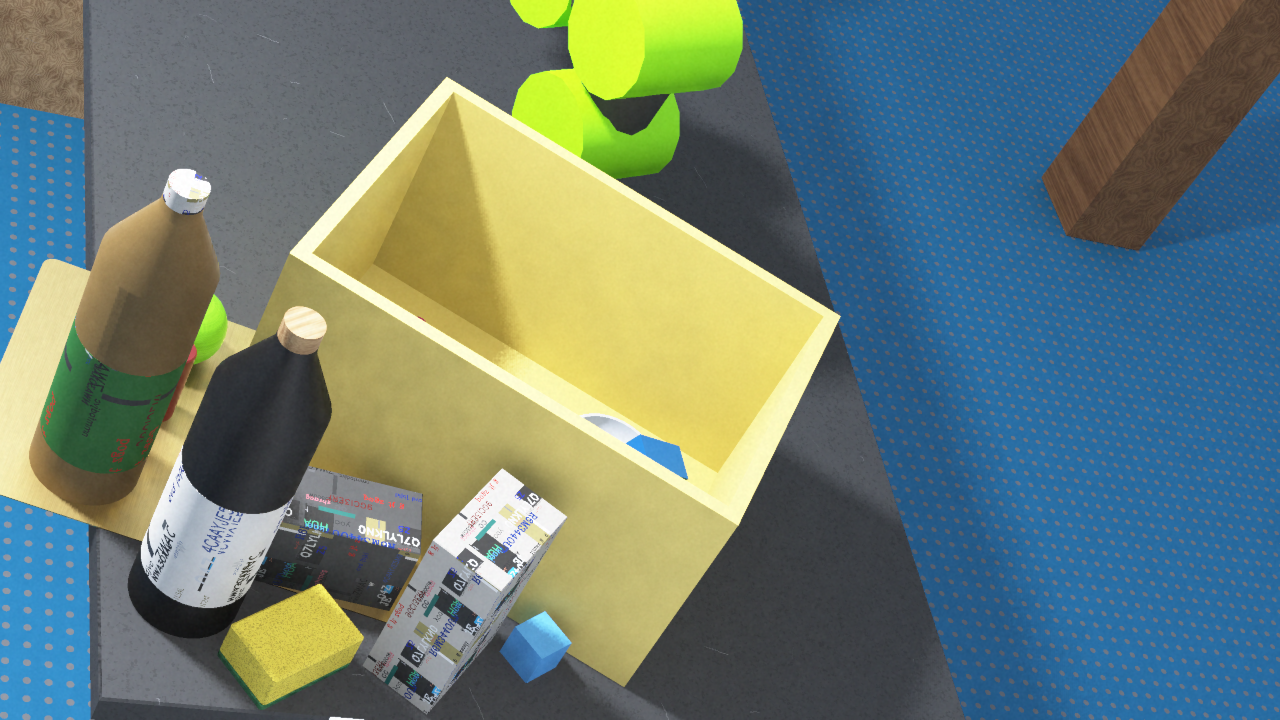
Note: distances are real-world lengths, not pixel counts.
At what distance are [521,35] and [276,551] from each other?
0.858 m

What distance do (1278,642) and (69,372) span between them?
2.633m

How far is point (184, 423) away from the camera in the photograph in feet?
5.886

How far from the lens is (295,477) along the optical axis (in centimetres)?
154.8

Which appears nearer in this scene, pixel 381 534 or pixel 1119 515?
pixel 381 534

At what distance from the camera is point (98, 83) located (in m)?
2.034

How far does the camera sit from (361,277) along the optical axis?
1996mm

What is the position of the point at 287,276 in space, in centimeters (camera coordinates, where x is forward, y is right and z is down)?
(167.0, -27.1, -6.4)

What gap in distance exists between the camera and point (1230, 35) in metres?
3.976

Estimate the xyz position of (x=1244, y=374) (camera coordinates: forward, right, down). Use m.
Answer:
(4.240, 1.179, 0.028)

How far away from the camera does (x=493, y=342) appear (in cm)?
201.0

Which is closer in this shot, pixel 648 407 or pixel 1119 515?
pixel 648 407

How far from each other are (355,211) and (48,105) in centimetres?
175.6

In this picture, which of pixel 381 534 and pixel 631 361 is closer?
pixel 381 534

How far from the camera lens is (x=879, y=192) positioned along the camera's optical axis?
13.601ft

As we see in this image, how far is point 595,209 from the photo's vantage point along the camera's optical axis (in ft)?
6.219

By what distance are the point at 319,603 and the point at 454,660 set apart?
0.116 m

